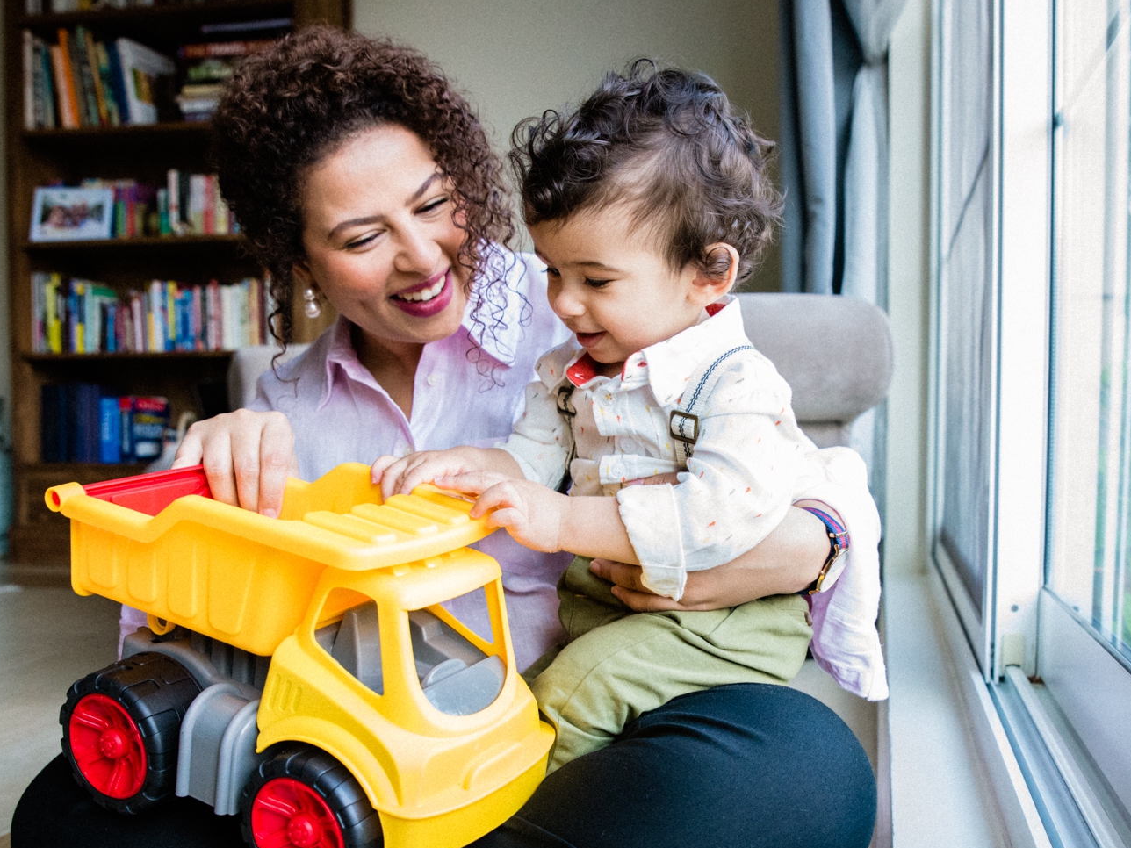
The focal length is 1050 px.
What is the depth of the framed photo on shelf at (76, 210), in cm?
374.0
